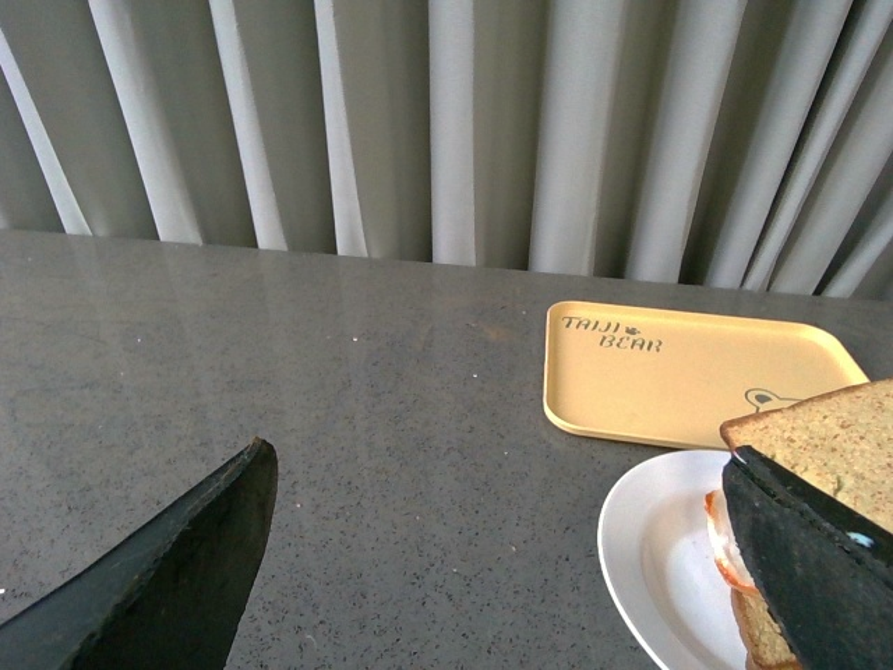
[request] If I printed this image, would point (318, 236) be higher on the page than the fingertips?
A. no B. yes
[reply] B
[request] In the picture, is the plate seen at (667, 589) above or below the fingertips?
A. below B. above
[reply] A
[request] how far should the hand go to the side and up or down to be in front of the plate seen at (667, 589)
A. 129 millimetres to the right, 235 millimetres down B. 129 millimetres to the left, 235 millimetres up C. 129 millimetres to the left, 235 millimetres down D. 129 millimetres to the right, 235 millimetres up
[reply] A
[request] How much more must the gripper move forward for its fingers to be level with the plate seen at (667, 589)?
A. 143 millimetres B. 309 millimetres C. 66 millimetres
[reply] A
